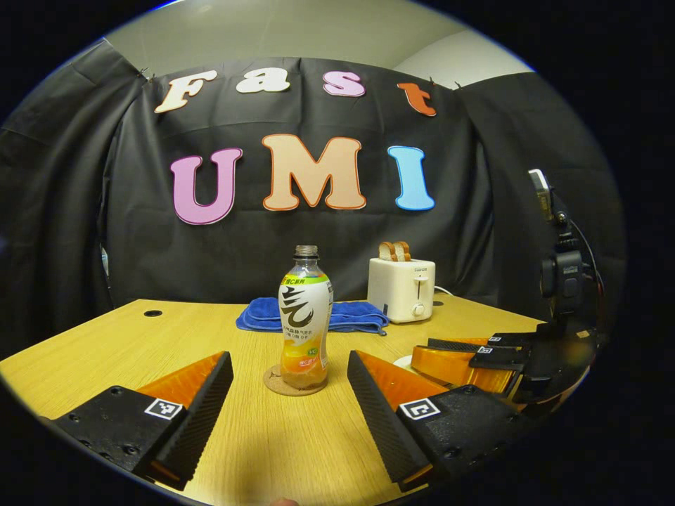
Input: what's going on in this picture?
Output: a gripper's two jaws face a drink bottle on a wooden table, with a toaster and a blue cloth behind it and colourful letters on a black curtain.
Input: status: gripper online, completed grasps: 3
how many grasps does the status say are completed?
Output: the status says 3 grasps are completed.
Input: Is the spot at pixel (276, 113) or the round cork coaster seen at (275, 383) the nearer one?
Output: the round cork coaster seen at (275, 383)
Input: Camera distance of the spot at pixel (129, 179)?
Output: approx. 510 millimetres
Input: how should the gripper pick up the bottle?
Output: gently around the middle, kept upright
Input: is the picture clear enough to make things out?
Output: yes, it's fairly sharp and well lit, though the fisheye lens bends the view and leaves dark corners.
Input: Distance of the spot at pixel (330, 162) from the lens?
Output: approx. 737 millimetres
